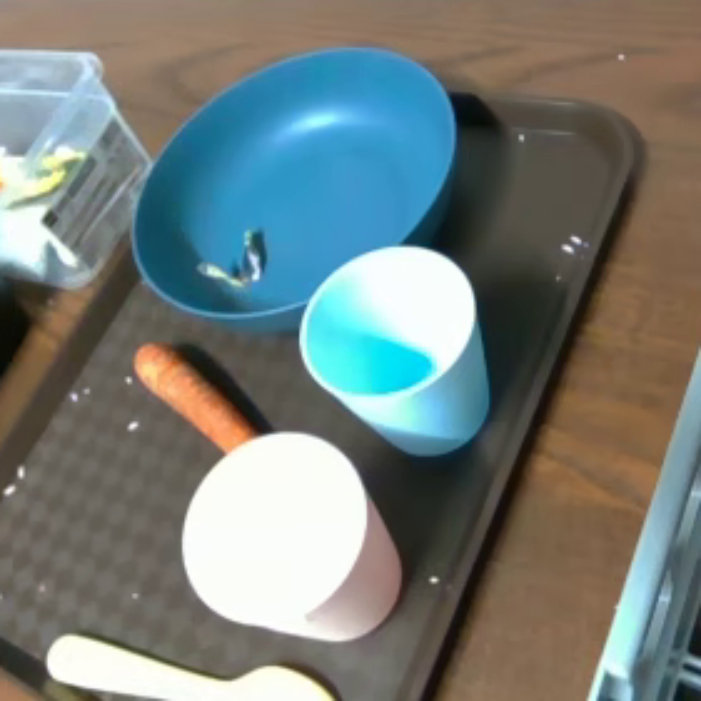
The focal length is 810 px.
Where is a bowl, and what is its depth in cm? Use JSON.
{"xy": [298, 183], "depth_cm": 52.1}
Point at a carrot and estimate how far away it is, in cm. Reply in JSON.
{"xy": [168, 375], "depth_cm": 45.1}
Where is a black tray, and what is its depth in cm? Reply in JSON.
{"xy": [63, 567], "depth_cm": 43.9}
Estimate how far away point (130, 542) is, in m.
0.43
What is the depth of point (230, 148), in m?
0.53
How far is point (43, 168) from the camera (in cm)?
49.6
